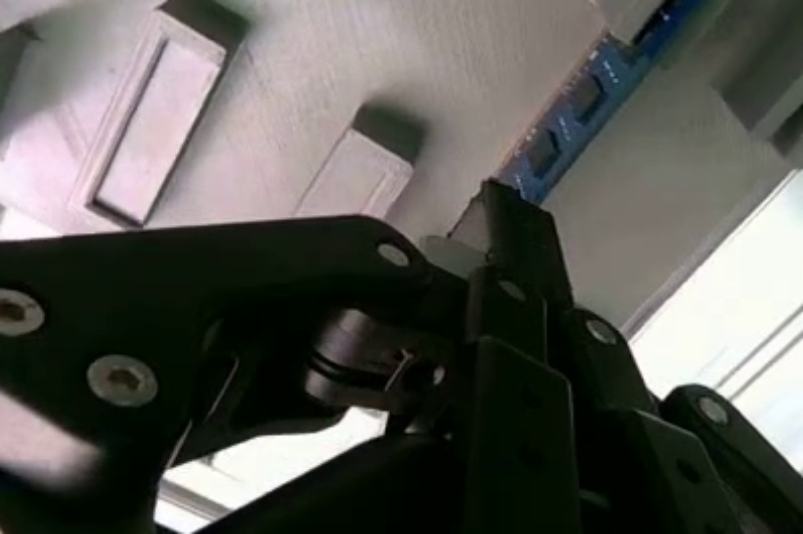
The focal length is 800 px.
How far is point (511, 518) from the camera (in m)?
0.076
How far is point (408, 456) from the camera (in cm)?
8.8
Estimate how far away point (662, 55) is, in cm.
15.2
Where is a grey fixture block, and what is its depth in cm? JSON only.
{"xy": [192, 37], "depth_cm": 16.8}
